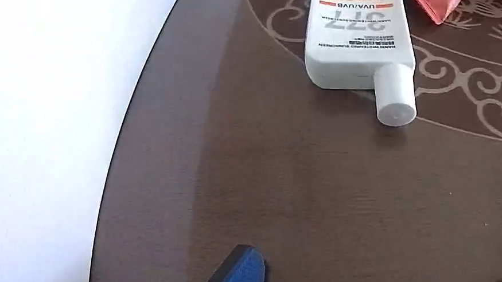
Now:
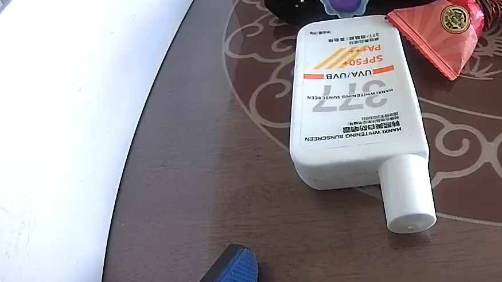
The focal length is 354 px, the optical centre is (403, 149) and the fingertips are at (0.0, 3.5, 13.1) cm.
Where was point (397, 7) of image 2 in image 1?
out of view
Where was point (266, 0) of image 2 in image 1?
out of view
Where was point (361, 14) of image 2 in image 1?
out of view
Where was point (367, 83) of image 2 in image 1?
[370, 13]
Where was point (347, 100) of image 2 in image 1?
[353, 22]
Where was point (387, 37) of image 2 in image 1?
out of view
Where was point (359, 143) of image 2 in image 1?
[361, 52]
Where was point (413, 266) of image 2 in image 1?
[392, 154]
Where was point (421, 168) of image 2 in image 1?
[408, 75]
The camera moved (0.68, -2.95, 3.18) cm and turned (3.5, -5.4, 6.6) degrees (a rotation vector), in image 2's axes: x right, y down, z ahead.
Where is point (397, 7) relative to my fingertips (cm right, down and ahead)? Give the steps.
In image 1: out of view, so can't triangulate
Depth ≈ 16.3 cm
Right of the camera ≈ -0.3 cm
Down from the camera ≈ -6.9 cm
Offset = (right, down, depth) − fingertips = (-0.3, -6.9, 16.3) − (0.0, 3.5, 13.1) = (-0.3, -10.4, 3.2) cm
Between the fingers? no
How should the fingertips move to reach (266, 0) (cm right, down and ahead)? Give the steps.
In image 1: out of view, so can't triangulate
Depth ≈ 18.3 cm
Right of the camera ≈ -8.0 cm
Down from the camera ≈ -8.7 cm
Offset = (right, down, depth) − fingertips = (-8.0, -8.7, 18.3) − (0.0, 3.5, 13.1) = (-8.0, -12.2, 5.2) cm
Between the fingers? no
